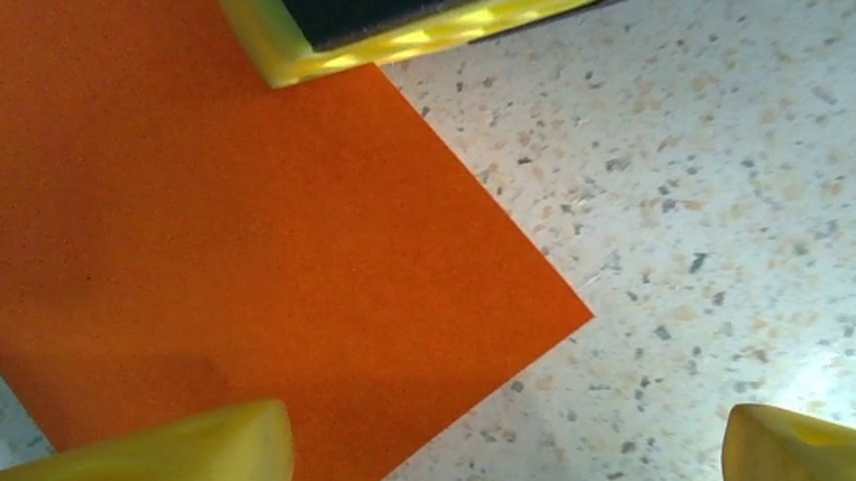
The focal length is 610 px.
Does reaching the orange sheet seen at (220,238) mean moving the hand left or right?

The answer is left.

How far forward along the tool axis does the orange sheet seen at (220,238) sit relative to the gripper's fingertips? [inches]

Something like 1.4 in.

